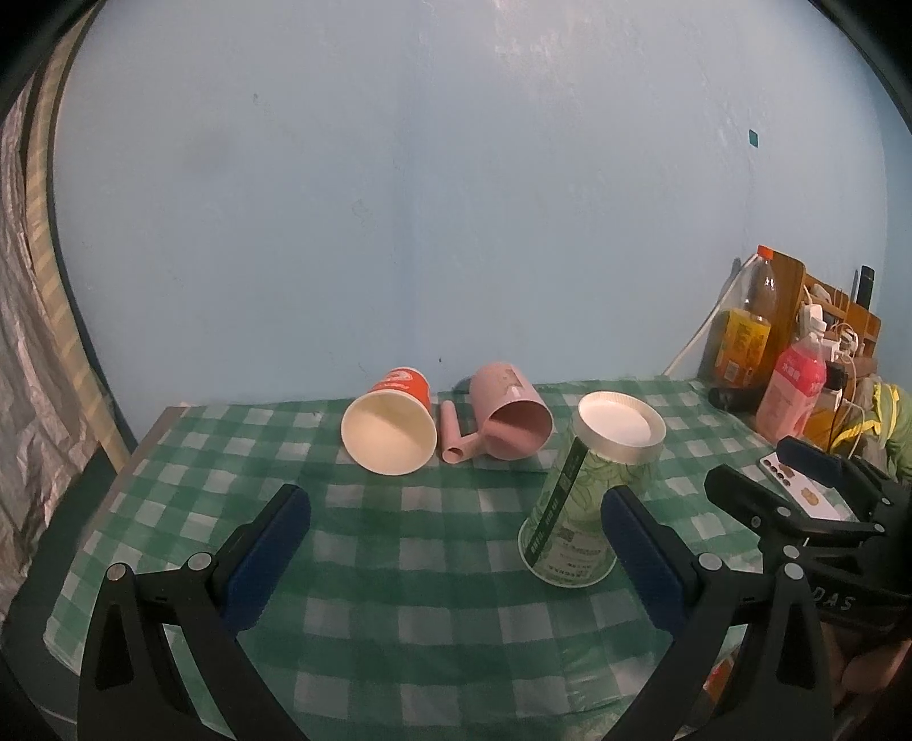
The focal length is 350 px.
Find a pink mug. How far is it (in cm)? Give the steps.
Location: (514, 420)
Edges: (493, 363), (498, 458)
Span in the image = √((498 - 493)² + (458 - 363)²) = 95 px
True span ≈ 10.6 cm
Distance from the camera = focal length × true span / span in the image = 350 × 10.6 / 95 = 39.1 cm
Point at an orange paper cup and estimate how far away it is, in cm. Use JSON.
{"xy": [387, 426], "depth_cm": 35.9}
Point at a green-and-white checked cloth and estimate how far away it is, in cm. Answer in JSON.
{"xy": [406, 621], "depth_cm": 20.1}
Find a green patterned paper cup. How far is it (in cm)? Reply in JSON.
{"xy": [613, 438], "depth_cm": 18.1}
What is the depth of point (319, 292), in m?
0.377
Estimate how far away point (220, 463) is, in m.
0.315
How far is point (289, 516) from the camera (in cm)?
9.3
